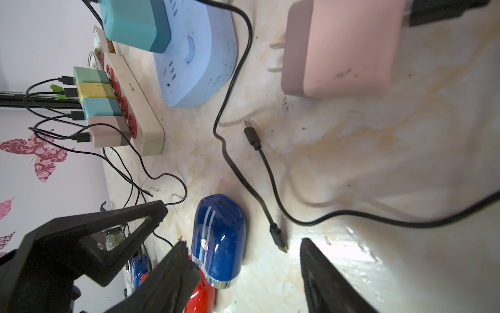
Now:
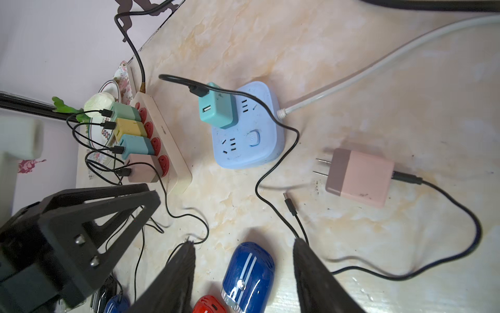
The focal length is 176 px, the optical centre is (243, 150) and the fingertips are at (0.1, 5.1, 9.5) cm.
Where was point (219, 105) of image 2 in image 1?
[122, 8]
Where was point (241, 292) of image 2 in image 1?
[205, 253]
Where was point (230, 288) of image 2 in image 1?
[196, 248]
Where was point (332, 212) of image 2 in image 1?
[309, 132]
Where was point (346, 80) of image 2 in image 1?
out of view
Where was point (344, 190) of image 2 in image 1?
[308, 77]
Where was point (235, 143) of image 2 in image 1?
[174, 68]
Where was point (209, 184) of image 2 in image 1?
[178, 135]
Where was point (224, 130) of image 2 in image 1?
[162, 54]
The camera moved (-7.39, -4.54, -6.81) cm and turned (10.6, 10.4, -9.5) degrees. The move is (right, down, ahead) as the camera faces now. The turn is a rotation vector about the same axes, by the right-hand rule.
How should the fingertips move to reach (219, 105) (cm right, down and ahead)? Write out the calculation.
Same point in image 1: (122, 8)
Lens distortion: small
Without the rotation = (122, 8) rotated by (-10.6, -10.4, 9.5) degrees = (114, 22)
Shift in x = 114 - 219 = -105 px
Pixels from centre = 114 - 243 = -129 px
Depth = (focal length · move right - pixels from centre · move ahead) / shift = (176 · (-7.39) - (-129) · (-6.81)) / (-105) = (-1300.64 - 878.49) / (-105) = -2179.13 / (-105) = 20.8 cm
Right of the camera ≈ -2.9 cm
Down from the camera ≈ -5.0 cm
Offset = (right, down, depth) - fingertips = (-2.9, -5.0, 20.8) - (0.1, 5.1, 9.5) = (-3.0, -10.1, 11.3) cm
Between the fingers? no
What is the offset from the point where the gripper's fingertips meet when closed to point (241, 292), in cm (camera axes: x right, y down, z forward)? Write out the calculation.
Same point in image 1: (205, 253)
Lens distortion: small
Without the rotation = (205, 253) rotated by (-10.6, -10.4, 9.5) degrees = (138, 300)
Shift in x = 138 - 241 = -103 px
Pixels from centre = 138 - 243 = -105 px
Depth = (focal length · move right - pixels from centre · move ahead) / shift = (176 · (-7.39) - (-105) · (-6.81)) / (-103) = (-1300.64 - 715.05) / (-103) = -2015.69 / (-103) = 19.6 cm
Right of the camera ≈ -0.3 cm
Down from the camera ≈ 14.8 cm
Offset = (right, down, depth) - fingertips = (-0.3, 14.8, 19.6) - (0.1, 5.1, 9.5) = (-0.4, 9.7, 10.1) cm
Between the fingers? no
